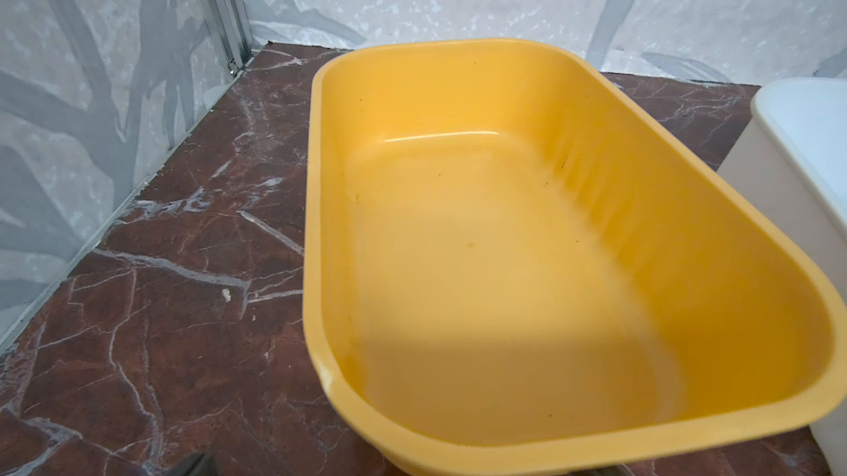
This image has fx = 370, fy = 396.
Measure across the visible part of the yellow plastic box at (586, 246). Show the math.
True span ≈ 16.6 cm
Edge pixels: (305, 280), (772, 225)
Span in pixels = sqrt((772 - 305)^2 + (280 - 225)^2) = 470 px
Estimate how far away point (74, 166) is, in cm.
27.8
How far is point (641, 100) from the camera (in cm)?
31.9
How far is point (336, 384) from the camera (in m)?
0.105
